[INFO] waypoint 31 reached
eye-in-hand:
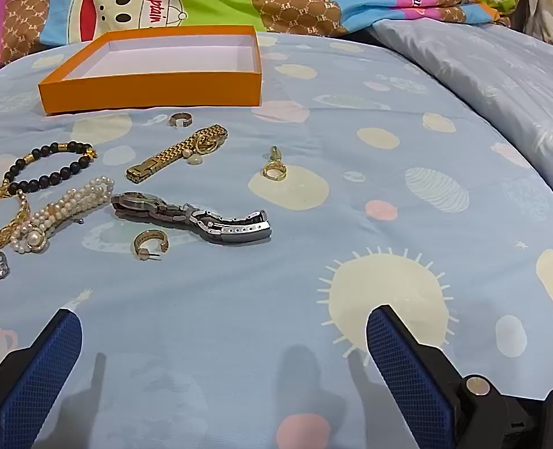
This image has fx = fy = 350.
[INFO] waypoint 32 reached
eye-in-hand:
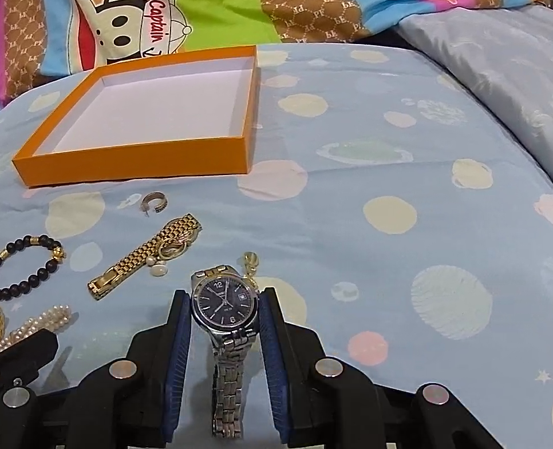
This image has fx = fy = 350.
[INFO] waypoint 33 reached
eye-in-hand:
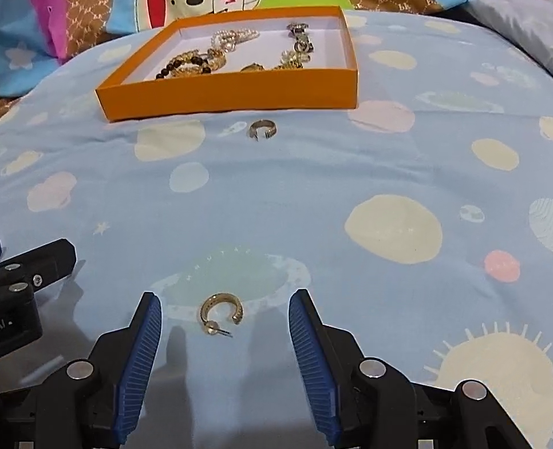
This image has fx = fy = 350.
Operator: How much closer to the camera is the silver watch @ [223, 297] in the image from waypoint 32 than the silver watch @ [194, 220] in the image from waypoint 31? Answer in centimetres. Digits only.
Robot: 6.1
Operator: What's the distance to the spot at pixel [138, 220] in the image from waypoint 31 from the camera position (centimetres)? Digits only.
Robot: 18.6
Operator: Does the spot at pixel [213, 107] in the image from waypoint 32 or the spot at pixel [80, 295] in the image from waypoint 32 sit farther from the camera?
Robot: spot at pixel [213, 107] in the image from waypoint 32
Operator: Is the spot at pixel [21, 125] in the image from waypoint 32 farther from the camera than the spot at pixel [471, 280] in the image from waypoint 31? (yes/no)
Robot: yes
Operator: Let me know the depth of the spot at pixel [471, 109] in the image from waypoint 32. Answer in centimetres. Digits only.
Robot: 32.0
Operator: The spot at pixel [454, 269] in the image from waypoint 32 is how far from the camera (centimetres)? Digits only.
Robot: 19.0
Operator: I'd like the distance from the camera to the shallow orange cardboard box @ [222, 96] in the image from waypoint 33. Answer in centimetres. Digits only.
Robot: 24.8
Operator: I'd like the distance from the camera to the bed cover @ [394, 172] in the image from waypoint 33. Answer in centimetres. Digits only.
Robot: 19.5
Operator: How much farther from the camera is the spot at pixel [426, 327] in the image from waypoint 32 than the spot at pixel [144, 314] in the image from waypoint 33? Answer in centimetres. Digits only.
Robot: 6.9
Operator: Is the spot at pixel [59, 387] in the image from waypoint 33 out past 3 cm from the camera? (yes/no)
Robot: yes
